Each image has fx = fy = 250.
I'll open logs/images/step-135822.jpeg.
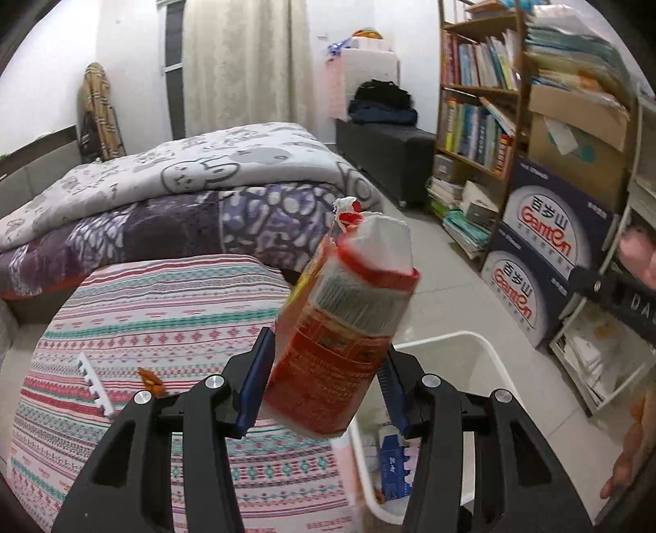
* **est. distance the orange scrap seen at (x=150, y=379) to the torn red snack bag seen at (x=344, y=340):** 298mm
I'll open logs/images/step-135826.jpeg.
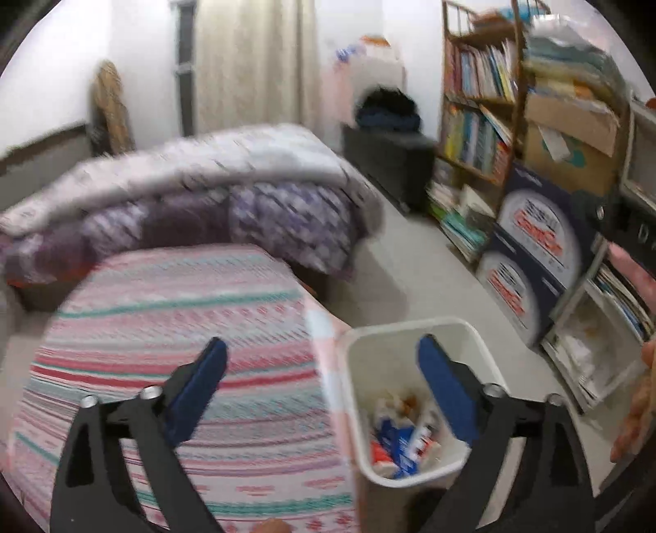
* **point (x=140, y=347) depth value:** 310mm
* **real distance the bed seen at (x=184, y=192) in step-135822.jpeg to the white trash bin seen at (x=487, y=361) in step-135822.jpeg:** 693mm
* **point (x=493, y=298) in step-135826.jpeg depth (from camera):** 764mm
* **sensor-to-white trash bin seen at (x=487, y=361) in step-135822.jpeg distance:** 293mm
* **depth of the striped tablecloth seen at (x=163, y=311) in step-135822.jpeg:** 348mm
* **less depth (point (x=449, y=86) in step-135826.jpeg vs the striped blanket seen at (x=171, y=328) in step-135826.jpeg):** The striped blanket seen at (x=171, y=328) in step-135826.jpeg
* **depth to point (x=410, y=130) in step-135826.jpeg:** 1544mm
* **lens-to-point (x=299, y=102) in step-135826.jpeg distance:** 2034mm
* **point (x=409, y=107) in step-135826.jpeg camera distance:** 1536mm
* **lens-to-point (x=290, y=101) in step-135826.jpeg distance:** 2004mm
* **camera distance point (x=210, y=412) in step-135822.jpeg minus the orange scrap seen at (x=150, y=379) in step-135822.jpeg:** -184mm
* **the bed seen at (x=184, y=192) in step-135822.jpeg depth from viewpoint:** 520mm
